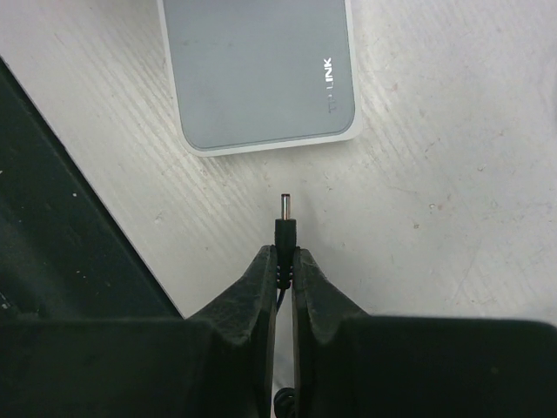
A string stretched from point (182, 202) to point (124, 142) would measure thirty-six millimetres.
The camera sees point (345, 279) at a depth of one hundred sixty-eight millimetres.
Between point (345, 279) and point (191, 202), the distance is seventy-six millimetres.
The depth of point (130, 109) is one hundred sixty-five millimetres.
